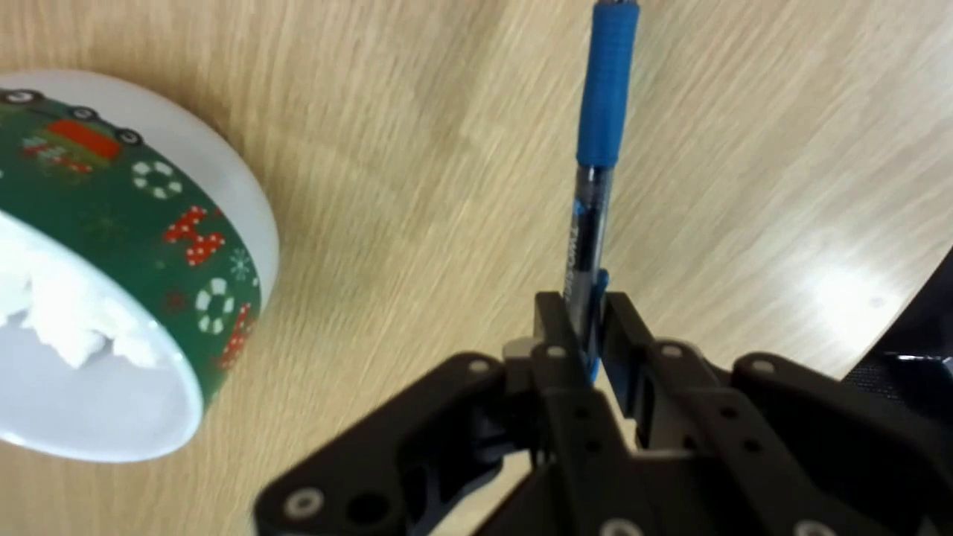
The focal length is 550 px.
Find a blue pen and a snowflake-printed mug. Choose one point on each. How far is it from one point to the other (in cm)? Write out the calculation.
Blue pen: at (593, 161), depth ≈ 13.8 cm
Snowflake-printed mug: at (134, 198), depth ≈ 14.6 cm
Gap in the image plane ≈ 12.2 cm
Depth gap = 14.6 − 13.8 = 0.8 cm
Distance = √(gap in the image plane² + depth gap²) = √(12.2² + 0.8²) = 12.2 cm
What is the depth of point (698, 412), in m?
0.098
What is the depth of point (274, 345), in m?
0.286
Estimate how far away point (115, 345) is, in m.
0.204
